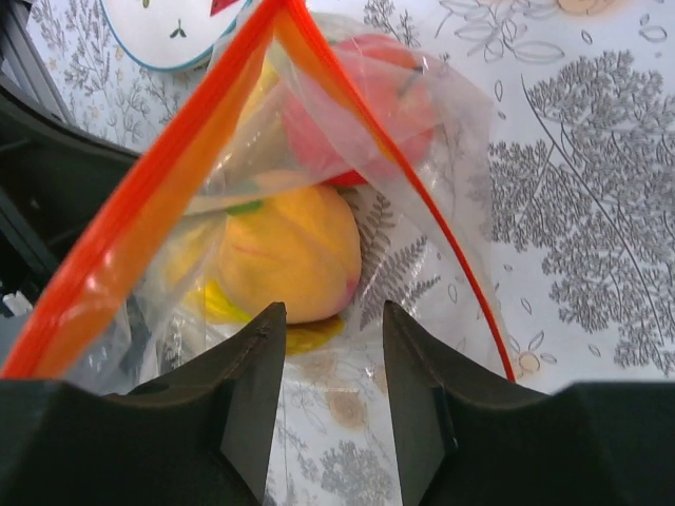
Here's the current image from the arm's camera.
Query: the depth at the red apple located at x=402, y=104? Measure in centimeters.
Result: 17.4cm
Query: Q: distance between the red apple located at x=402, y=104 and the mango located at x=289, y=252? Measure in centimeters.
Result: 8.1cm
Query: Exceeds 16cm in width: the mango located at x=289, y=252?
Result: no
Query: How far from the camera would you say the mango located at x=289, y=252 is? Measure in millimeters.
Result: 192mm
